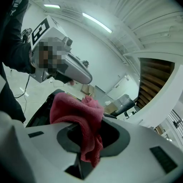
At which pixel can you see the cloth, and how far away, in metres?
(78, 114), 0.085 metres

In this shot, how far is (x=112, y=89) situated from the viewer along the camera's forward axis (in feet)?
11.385

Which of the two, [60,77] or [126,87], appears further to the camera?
[126,87]

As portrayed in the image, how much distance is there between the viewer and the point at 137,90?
338.9 cm

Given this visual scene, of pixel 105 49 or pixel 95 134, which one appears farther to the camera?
pixel 105 49

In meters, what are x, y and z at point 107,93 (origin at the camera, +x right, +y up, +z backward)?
(1.129, -0.164, -3.658)

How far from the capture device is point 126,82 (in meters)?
3.178

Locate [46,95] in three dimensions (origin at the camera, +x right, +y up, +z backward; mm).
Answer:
(-1325, -115, -1330)

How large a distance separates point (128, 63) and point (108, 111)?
254.9 centimetres

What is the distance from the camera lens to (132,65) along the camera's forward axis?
6.817ft

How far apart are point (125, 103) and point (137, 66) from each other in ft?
6.226

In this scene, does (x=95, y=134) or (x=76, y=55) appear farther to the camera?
(x=76, y=55)

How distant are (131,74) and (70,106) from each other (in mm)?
4034

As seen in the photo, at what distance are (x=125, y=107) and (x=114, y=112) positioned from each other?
0.494 metres

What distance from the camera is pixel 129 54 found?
160.3 cm

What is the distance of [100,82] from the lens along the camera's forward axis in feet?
10.860

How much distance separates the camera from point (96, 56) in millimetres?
2574

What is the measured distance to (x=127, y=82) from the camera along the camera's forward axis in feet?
10.421
